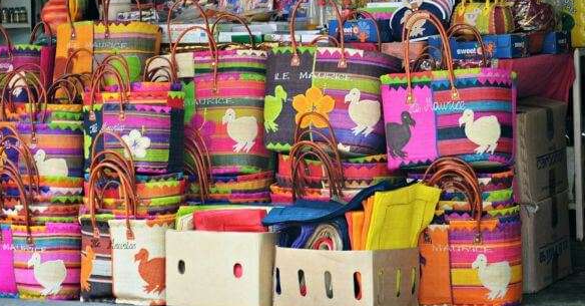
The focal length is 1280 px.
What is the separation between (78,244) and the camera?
6214 mm

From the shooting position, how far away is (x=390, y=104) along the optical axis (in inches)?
224

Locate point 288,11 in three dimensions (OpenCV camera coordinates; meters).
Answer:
(-0.02, -0.82, 7.45)

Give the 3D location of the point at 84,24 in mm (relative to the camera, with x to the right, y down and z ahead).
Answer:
(-1069, -659, 6576)

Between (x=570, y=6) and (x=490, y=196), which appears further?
(x=570, y=6)

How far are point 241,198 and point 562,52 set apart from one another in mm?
2101

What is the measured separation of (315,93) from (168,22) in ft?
3.62

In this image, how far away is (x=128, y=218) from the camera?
585cm

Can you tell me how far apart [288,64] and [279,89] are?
0.43ft

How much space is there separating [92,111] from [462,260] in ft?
6.16

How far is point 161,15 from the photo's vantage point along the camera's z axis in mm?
7592

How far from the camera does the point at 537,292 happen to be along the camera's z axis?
6.05 meters

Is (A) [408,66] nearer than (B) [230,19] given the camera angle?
Yes

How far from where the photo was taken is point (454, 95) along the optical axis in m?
5.53

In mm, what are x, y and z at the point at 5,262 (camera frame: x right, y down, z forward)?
(-1417, 539, 6308)

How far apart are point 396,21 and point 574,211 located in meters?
2.09

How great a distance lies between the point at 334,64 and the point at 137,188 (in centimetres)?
107

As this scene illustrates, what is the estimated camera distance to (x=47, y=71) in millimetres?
6911

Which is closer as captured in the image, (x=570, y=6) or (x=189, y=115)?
(x=189, y=115)

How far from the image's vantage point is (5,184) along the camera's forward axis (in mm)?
6248

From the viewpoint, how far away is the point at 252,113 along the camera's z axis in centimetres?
628
